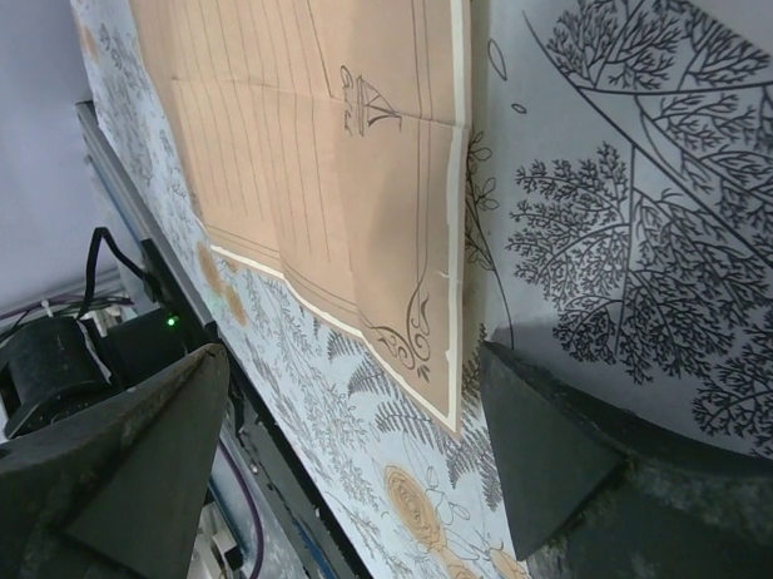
Which way is the sheet at (308, 72), left or right of the gripper jaws?

left

How far in front of the tool tip does the sheet at (308, 72) sit along the tool axis, ignoring sideways offset (inches)? No need to be exact. Leave out the unit.

3

